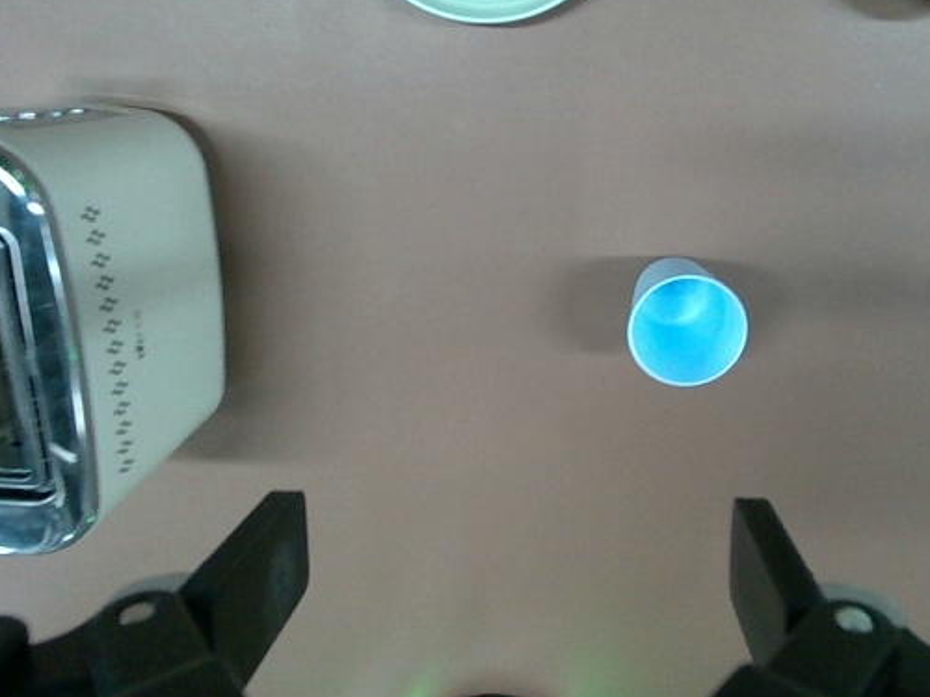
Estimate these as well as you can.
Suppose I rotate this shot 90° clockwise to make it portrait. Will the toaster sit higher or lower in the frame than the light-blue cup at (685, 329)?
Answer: higher
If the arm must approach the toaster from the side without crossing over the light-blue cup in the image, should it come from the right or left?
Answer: left
